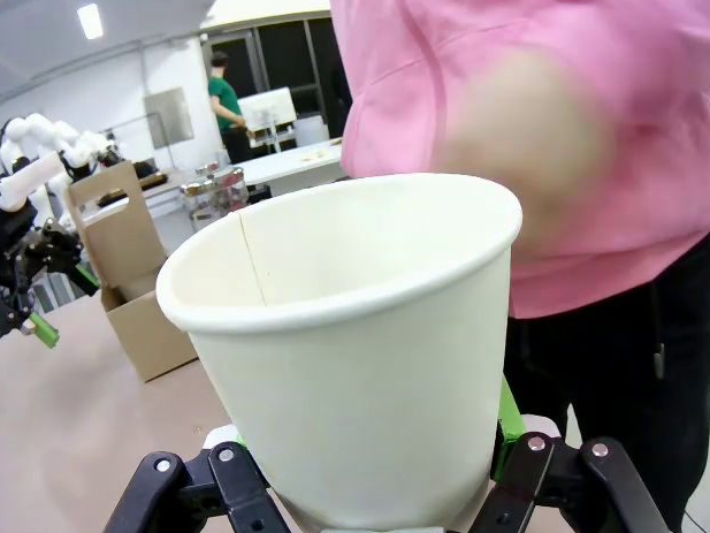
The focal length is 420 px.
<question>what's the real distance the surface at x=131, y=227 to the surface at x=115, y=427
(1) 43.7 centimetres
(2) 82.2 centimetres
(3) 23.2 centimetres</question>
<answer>3</answer>
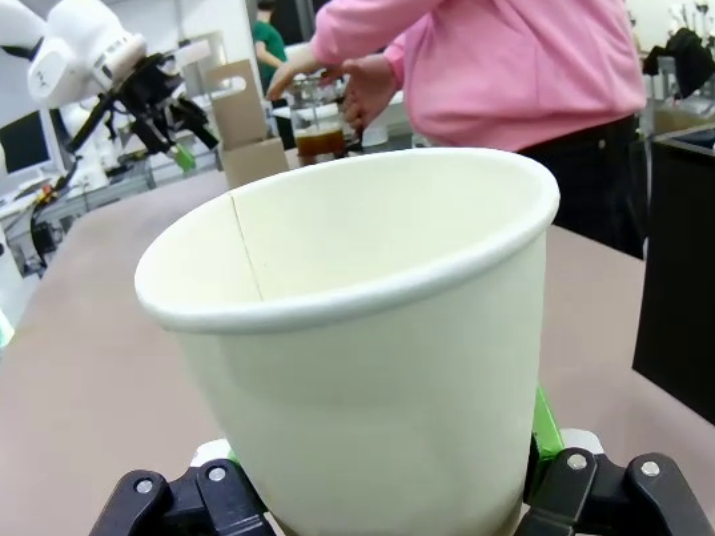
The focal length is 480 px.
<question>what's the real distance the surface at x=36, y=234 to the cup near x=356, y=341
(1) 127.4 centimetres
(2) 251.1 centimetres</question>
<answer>2</answer>
